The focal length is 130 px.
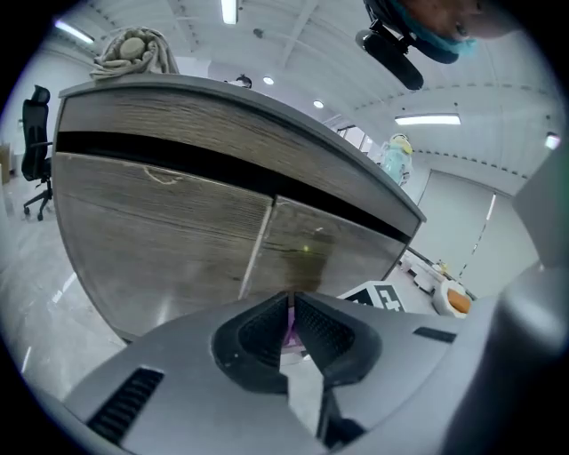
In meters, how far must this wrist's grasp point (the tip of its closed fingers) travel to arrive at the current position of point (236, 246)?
0.10

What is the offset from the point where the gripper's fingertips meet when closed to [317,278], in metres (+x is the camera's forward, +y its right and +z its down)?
(0.127, 0.049, 0.044)

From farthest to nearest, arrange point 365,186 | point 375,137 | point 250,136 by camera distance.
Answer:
point 375,137, point 365,186, point 250,136

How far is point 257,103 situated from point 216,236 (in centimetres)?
15.0

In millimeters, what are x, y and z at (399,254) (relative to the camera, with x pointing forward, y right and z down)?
(302, 309, 78)

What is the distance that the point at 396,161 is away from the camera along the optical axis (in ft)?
0.98

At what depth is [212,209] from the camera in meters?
0.14

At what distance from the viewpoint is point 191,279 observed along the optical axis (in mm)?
164

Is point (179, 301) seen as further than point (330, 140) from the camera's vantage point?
Yes

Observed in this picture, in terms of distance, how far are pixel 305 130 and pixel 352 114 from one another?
3.69 m

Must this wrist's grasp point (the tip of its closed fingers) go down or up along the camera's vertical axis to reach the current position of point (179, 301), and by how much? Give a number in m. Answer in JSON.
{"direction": "down", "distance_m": 0.076}

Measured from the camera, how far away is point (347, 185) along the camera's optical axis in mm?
165

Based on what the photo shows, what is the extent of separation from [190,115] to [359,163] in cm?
20.0

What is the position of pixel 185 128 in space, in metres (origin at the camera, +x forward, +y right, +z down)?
(0.092, -0.096, -0.093)

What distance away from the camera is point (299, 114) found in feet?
0.36

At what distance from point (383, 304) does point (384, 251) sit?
0.614 ft

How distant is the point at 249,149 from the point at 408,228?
37.1cm

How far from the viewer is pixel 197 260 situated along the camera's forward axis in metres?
0.16

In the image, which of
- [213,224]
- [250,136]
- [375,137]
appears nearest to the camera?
[250,136]

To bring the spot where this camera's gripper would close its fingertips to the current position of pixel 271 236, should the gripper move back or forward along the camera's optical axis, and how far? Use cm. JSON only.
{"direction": "forward", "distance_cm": 6.3}

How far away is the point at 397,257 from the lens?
30.5 cm

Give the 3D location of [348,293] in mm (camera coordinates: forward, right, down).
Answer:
(152, 77, 86)

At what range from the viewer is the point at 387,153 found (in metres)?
0.32

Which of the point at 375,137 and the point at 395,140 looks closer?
the point at 395,140

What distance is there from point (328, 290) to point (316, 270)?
0.08 meters

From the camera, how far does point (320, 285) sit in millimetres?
250
